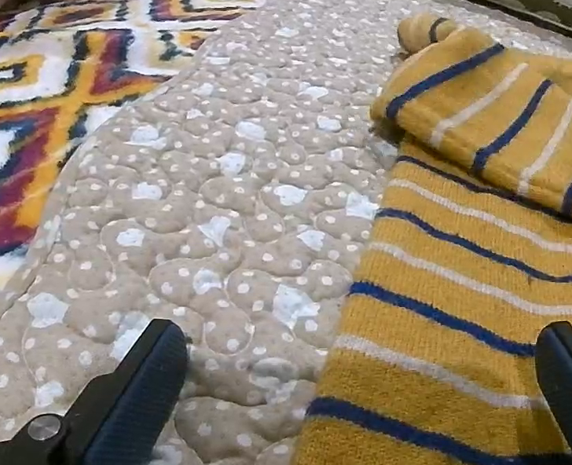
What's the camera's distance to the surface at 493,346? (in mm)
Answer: 124 mm or so.
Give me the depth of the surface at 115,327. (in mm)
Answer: The surface at 115,327 sits about 119 mm away.
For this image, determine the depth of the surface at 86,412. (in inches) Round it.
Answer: It's roughly 3 in from the lens.
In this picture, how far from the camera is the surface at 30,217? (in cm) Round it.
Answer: It's roughly 16 cm from the lens.
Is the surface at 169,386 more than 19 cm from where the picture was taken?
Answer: no
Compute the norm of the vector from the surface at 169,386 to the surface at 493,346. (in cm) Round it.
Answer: Roughly 9 cm.
